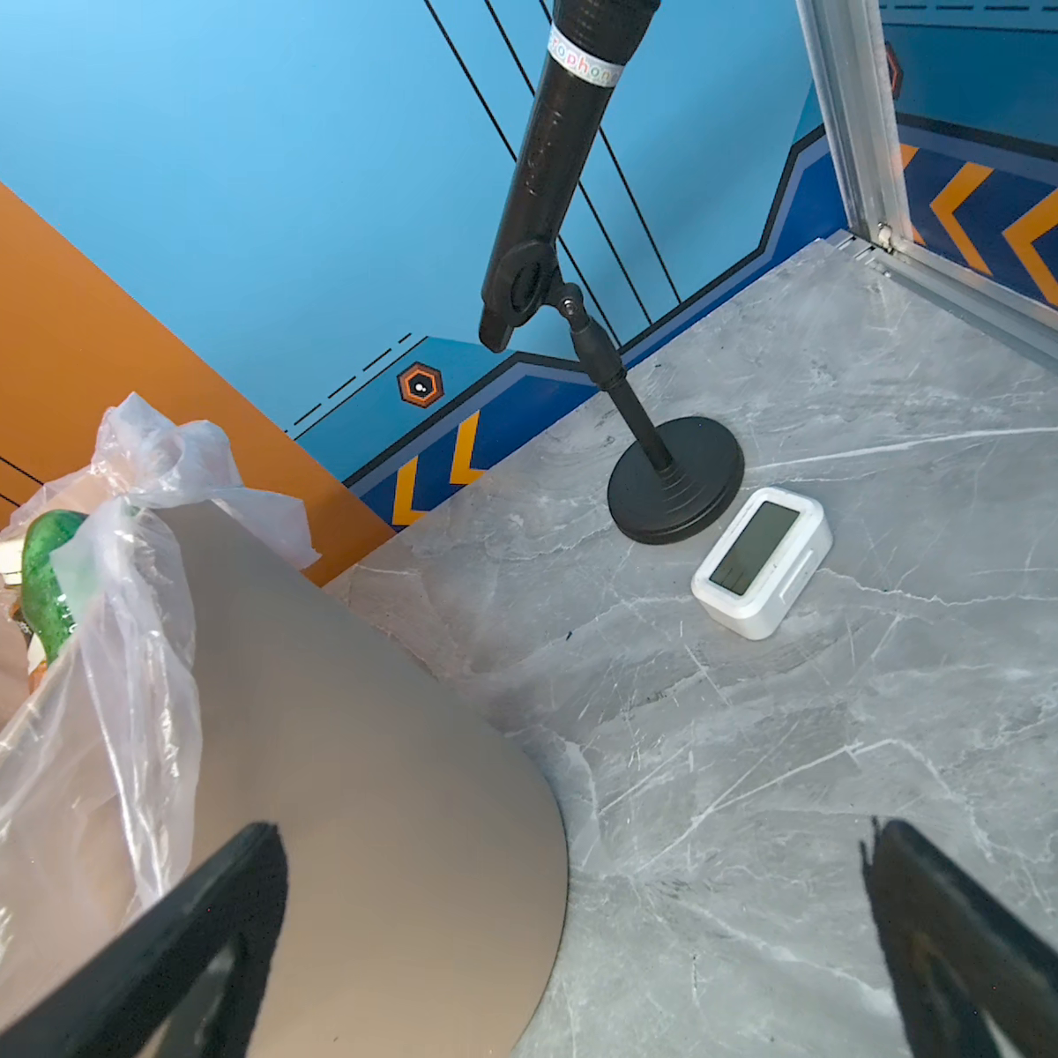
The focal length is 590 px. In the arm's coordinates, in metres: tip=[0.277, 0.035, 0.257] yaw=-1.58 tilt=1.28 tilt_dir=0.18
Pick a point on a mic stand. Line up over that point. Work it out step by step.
Mic stand: at (674, 487)
Going straight down, the gripper lands at: (874, 1010)
Error right in the picture: about -0.043 m
Error up in the picture: about 0.302 m
Picture right, in the arm's axes = (cos(yaw), sin(yaw)) = (cos(-1.58), sin(-1.58)) = (-0.009, -1.000)
Picture up, in the arm's axes = (-sin(yaw), cos(yaw)) = (1.000, -0.009)
Move = error right * picture right + error up * picture up = -0.043 * (-0.009, -1.000) + 0.302 * (1.000, -0.009) = (0.302, 0.040) m
New position = tip + move = (0.277, 0.035) + (0.302, 0.040) = (0.579, 0.075) m
Length of the move = sqrt(0.302^2 + 0.040^2) = 0.305 m
Already lined up (within 0.02 m)? 0.305 >= 0.02, so no
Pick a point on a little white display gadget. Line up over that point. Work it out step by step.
Little white display gadget: at (762, 563)
Going straight down, the gripper lands at: (874, 1010)
Error right in the picture: about 0.007 m (measured in the arm's xy plane; from this camera angle, the point appears left of the landing spot)
Error up in the picture: about 0.202 m
Picture right, in the arm's axes = (cos(yaw), sin(yaw)) = (cos(-1.58), sin(-1.58)) = (-0.009, -1.000)
Picture up, in the arm's axes = (-sin(yaw), cos(yaw)) = (1.000, -0.009)
Move = error right * picture right + error up * picture up = 0.007 * (-0.009, -1.000) + 0.202 * (1.000, -0.009) = (0.202, -0.009) m
New position = tip + move = (0.277, 0.035) + (0.202, -0.009) = (0.479, 0.026) m
Length of the move = sqrt(0.202^2 + (-0.009)^2) = 0.202 m
Already lined up (within 0.02 m)? 0.202 >= 0.02, so no
